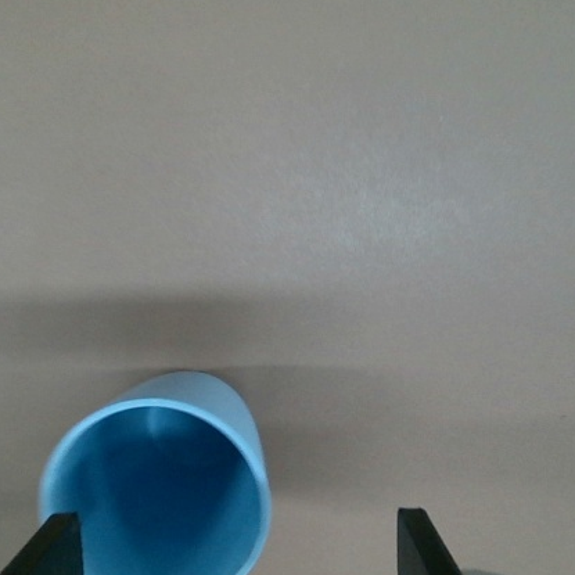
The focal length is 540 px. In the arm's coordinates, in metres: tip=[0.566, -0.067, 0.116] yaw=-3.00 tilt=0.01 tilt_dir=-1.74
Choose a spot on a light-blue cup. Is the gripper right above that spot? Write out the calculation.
Light-blue cup: pixel (162, 475)
Where the gripper would land: (251, 419)
Offset right in the picture: about -0.043 m
Offset up in the picture: about -0.024 m
Picture right, in the arm's axes = (cos(yaw), sin(yaw)) = (cos(-3.00), sin(-3.00)) = (-0.990, -0.141)
Picture up, in the arm's axes = (-sin(yaw), cos(yaw)) = (0.141, -0.990)
Move = offset right * picture right + offset up * picture up = -0.043 * (-0.990, -0.141) + (-0.024) * (0.141, -0.990) = (0.039, 0.030) m
New position = tip + move = (0.566, -0.067) + (0.039, 0.030) = (0.605, -0.037) m
Length of the move = sqrt(0.039^2 + 0.030^2) = 0.049 m
Lined up (within 0.02 m)? 0.049 >= 0.02, so no
